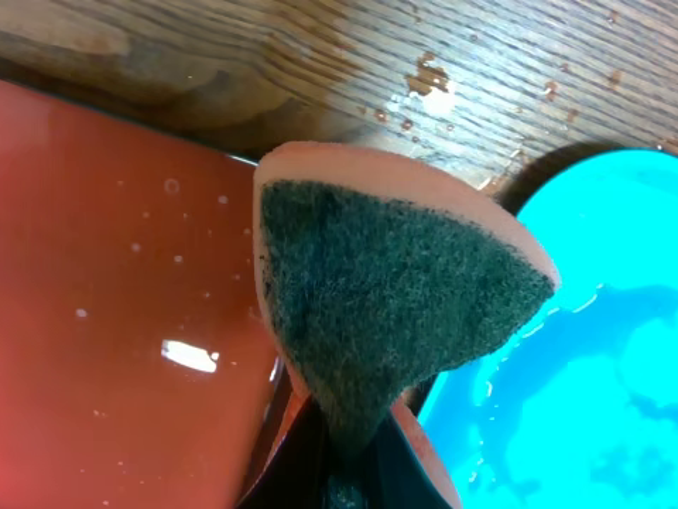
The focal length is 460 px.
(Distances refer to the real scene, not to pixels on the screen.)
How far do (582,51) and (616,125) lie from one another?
0.114 ft

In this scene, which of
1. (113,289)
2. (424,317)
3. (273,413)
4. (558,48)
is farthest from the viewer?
(273,413)

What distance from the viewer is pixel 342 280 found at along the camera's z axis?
0.244 ft

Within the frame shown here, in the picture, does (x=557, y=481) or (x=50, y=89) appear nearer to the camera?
(x=50, y=89)

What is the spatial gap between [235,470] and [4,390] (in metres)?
0.12

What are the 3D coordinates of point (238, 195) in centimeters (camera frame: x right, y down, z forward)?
(-4.3, -2.5, 19.7)

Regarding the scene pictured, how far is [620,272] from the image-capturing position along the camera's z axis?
0.21 metres

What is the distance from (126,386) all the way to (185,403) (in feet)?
0.10

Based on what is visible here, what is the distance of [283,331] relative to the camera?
0.252ft

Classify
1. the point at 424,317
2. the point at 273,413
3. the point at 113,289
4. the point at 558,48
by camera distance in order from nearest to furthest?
the point at 424,317 < the point at 558,48 < the point at 113,289 < the point at 273,413

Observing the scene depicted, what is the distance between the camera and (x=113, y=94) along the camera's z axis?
0.19 metres

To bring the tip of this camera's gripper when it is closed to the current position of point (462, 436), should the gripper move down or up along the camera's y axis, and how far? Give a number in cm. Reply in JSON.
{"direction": "down", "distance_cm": 6.4}

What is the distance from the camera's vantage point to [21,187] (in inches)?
7.63

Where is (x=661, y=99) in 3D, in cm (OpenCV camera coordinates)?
(13.5, -6.5, 18.9)

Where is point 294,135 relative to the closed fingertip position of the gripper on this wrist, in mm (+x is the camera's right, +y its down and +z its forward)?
(-18, -84, 98)

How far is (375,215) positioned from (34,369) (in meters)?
0.23

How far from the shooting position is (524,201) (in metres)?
0.20

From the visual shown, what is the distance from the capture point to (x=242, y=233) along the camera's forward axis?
20.3cm

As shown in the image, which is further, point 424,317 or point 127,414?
point 127,414

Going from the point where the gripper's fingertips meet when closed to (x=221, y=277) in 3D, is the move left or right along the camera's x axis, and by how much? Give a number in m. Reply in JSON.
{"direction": "left", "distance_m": 0.054}

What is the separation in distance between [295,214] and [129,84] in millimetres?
148

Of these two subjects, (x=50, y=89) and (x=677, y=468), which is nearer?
(x=50, y=89)

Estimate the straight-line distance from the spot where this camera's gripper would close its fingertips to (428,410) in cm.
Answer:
15.2

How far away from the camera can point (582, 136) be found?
7.63 inches

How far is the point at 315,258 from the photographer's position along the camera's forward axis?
75 millimetres

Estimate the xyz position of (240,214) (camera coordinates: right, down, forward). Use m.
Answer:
(-0.043, -0.017, 0.199)

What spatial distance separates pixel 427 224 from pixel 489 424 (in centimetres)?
20.5
